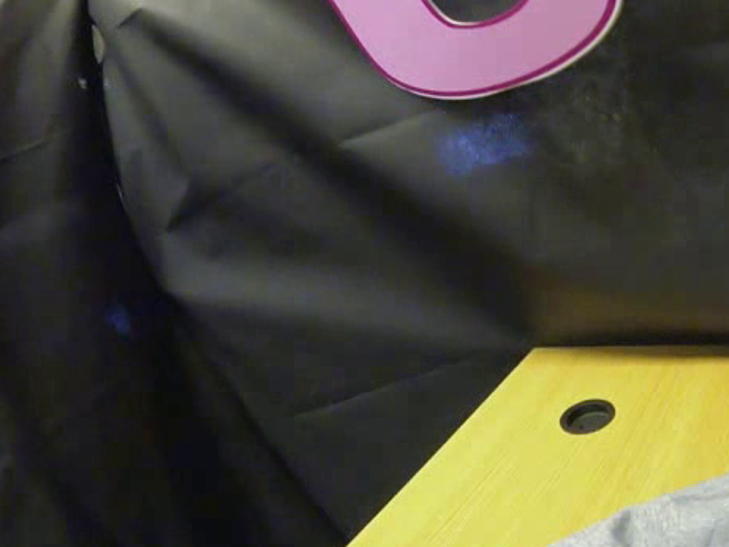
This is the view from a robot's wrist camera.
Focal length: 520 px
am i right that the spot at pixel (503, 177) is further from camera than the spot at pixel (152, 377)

no

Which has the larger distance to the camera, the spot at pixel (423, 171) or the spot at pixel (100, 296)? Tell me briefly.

The spot at pixel (100, 296) is more distant.

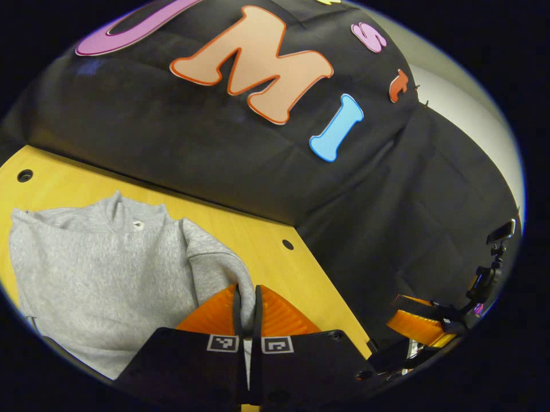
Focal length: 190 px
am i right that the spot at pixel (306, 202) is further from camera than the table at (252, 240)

yes

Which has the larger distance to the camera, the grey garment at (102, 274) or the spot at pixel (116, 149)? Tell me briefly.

The spot at pixel (116, 149) is more distant.

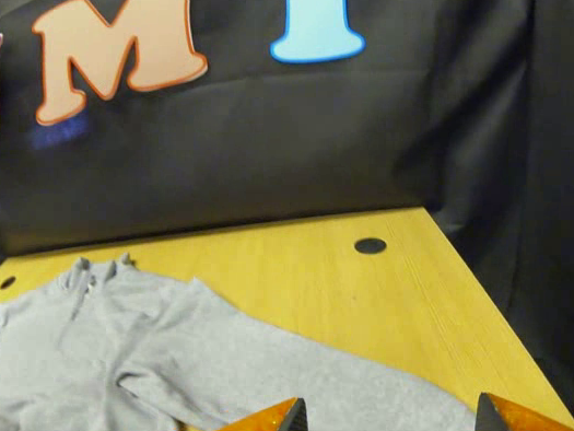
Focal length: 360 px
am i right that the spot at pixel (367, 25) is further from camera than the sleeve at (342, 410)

yes

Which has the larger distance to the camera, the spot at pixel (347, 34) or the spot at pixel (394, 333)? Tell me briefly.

The spot at pixel (347, 34) is more distant.

